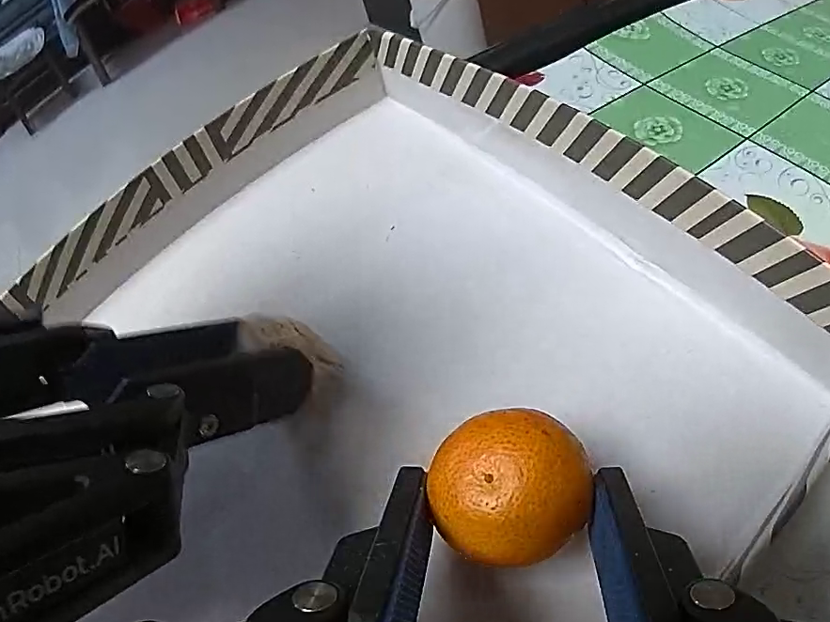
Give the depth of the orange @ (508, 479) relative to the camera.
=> 10.4 centimeters
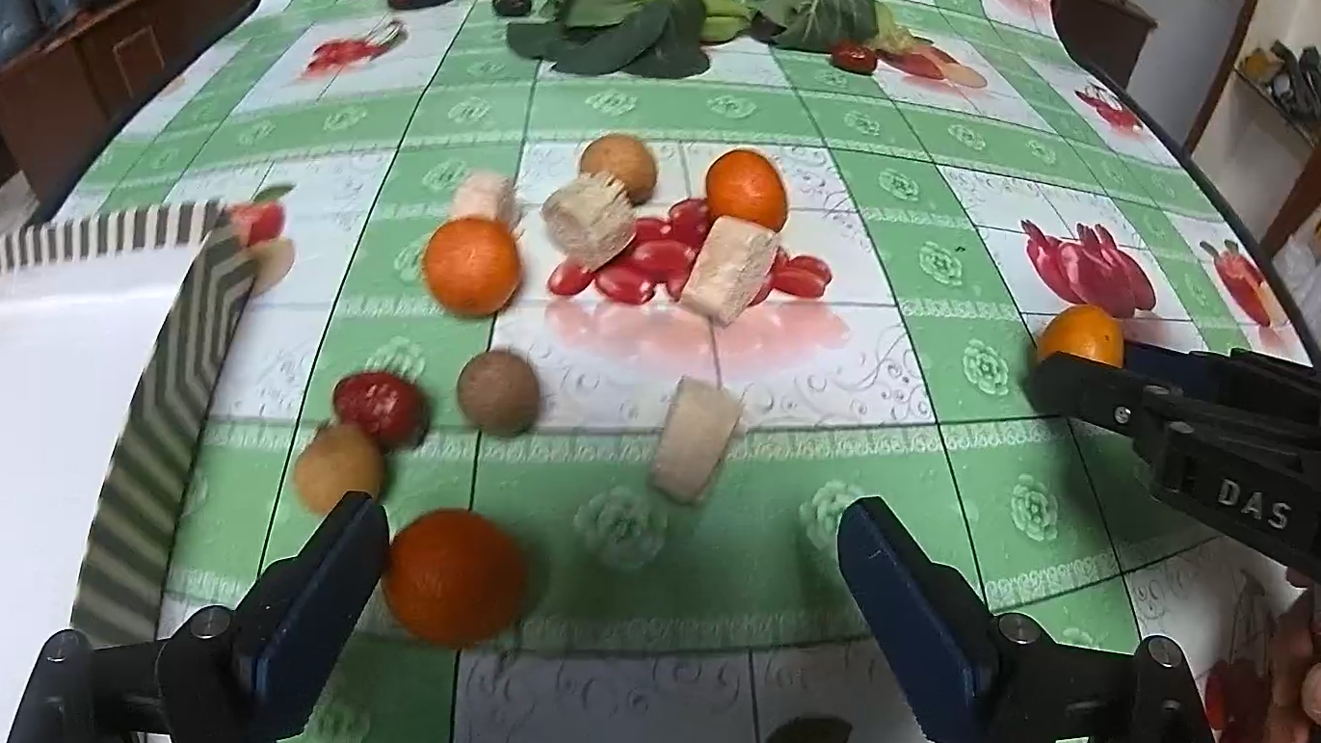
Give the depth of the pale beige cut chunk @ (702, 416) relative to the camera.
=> 13.4 centimeters
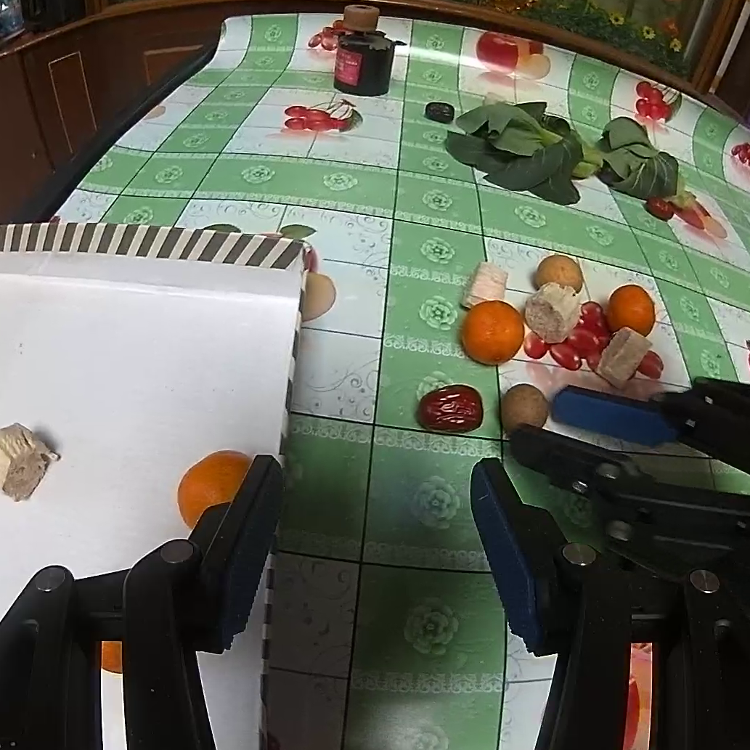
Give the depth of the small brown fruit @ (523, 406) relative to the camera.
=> 18.3 centimeters
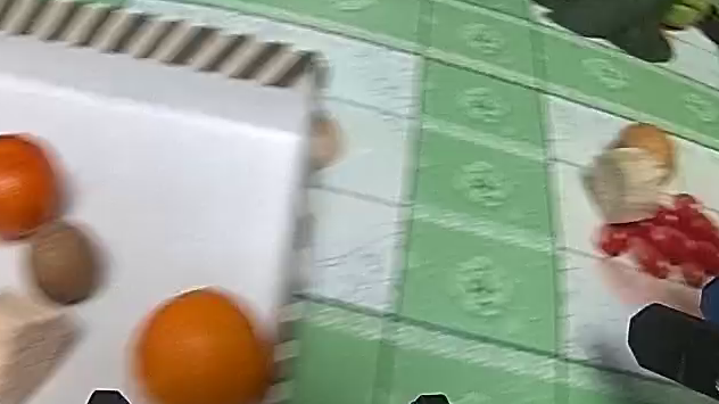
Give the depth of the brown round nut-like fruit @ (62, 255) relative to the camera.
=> 18.7 centimeters
